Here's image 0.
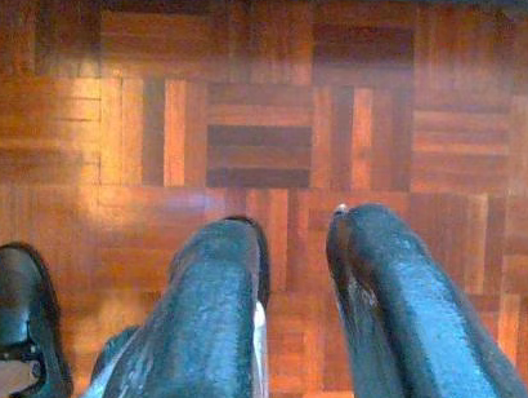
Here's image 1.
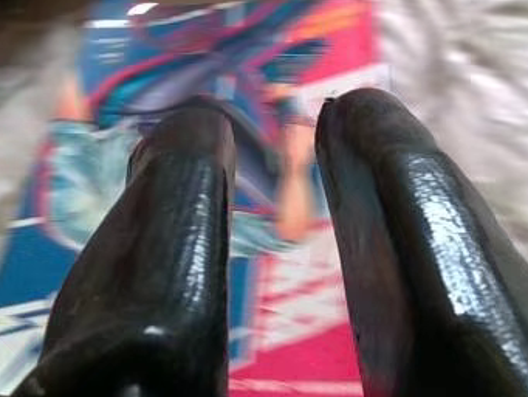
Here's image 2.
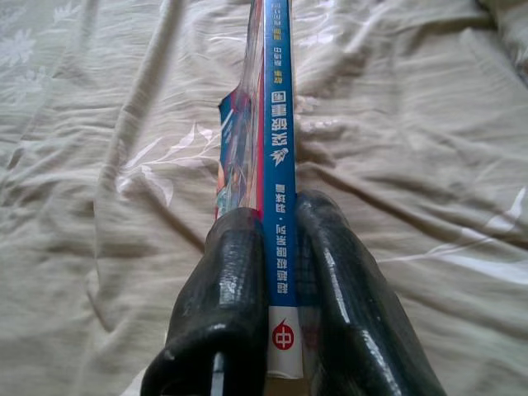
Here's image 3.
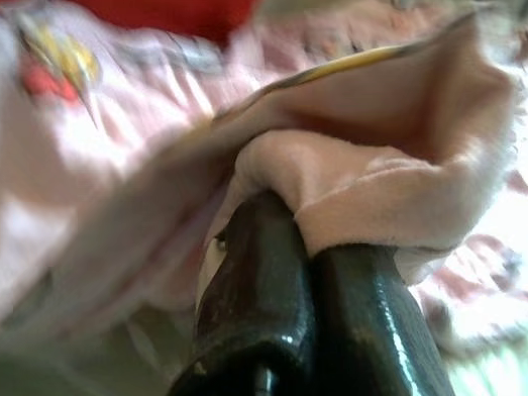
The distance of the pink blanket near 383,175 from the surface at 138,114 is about 29 centimeters.
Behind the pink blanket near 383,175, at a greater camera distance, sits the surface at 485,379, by 27 centimeters.
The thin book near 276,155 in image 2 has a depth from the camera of 10 centimeters.
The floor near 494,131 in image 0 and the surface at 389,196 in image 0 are 17 centimeters apart.
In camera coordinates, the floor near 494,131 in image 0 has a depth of 68 centimeters.
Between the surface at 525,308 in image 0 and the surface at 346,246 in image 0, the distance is 72 centimeters.
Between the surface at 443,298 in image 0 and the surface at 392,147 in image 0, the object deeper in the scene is the surface at 392,147 in image 0.
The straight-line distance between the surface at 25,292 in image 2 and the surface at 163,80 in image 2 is 26 centimeters.
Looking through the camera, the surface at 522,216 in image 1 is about 24 centimeters away.
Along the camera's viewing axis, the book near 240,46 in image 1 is 30 centimeters out.
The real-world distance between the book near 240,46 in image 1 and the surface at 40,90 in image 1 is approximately 10 centimeters.
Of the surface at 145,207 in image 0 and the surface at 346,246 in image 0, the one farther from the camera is the surface at 145,207 in image 0.
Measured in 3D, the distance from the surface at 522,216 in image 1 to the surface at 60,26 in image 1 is 25 centimeters.
